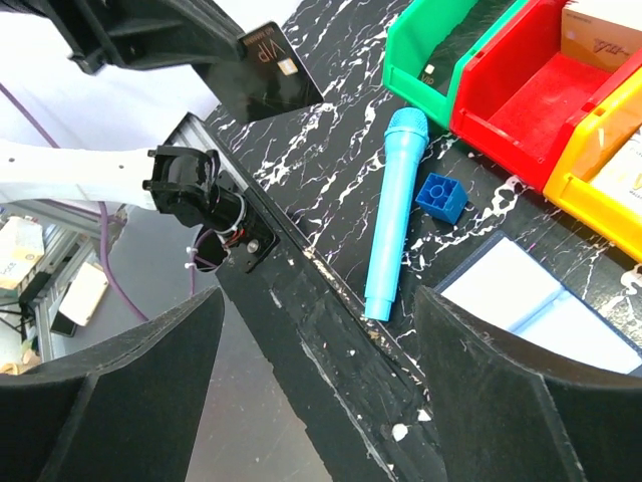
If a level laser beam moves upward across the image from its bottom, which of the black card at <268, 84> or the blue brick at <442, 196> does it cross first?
the blue brick
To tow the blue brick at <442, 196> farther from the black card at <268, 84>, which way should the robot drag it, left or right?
right
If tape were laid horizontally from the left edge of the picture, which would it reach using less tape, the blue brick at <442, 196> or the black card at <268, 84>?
the black card
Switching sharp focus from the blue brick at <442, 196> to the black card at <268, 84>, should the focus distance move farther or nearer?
nearer
